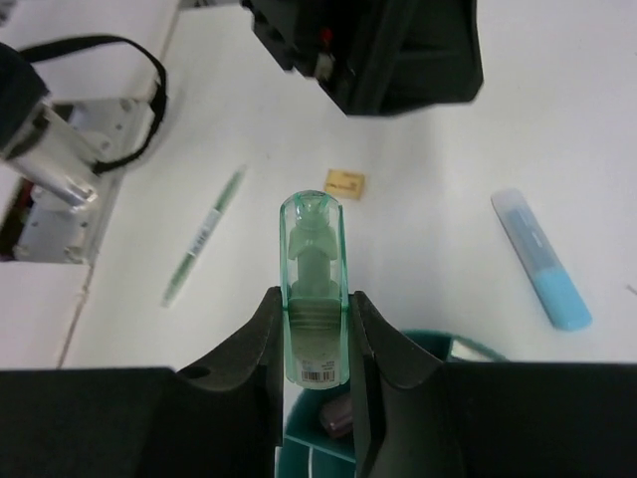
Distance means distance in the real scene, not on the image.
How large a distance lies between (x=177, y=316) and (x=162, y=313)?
1.5 cm

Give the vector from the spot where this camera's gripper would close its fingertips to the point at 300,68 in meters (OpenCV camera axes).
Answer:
(-0.007, -0.089, 0.000)

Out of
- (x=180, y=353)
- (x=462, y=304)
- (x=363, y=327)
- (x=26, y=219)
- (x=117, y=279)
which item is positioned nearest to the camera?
(x=363, y=327)

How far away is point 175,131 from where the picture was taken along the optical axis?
0.427 metres

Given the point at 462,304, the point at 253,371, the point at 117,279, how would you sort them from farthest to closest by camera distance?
1. the point at 117,279
2. the point at 462,304
3. the point at 253,371

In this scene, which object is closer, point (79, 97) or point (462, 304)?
point (462, 304)

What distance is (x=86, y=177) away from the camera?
392 mm

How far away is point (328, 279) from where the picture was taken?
0.132m

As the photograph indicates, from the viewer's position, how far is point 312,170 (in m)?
0.375

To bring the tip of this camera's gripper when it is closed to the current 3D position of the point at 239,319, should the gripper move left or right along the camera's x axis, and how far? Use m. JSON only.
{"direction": "left", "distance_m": 0.070}

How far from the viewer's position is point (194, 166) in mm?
403

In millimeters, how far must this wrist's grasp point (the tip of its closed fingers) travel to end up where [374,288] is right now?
177

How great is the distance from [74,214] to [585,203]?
473 millimetres

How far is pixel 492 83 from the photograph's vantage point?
375mm

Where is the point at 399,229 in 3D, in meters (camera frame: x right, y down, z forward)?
(0.063, -0.012, 0.336)

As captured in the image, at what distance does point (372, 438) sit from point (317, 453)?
0.161 metres

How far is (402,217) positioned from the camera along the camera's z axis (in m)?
0.339

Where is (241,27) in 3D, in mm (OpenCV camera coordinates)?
(-103, -264, 474)

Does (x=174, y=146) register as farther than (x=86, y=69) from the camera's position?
No

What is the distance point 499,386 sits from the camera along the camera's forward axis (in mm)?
33

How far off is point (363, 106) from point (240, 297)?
234 millimetres

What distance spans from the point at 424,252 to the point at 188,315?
0.686 feet

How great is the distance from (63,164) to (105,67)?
18.5cm

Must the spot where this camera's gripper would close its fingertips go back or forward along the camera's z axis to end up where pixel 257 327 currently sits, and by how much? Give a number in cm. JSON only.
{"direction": "back", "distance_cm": 4.4}

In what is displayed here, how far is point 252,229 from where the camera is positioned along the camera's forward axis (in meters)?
0.362

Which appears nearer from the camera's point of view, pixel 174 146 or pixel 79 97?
pixel 174 146

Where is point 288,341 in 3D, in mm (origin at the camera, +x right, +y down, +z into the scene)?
(-13, 33, 134)
